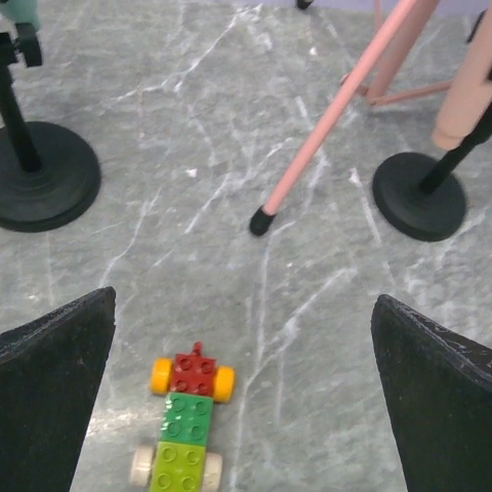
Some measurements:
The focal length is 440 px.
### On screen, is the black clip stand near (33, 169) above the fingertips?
Yes

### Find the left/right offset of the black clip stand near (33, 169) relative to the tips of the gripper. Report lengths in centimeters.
19.8 left

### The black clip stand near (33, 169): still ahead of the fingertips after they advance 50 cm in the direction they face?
No

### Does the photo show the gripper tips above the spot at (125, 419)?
Yes

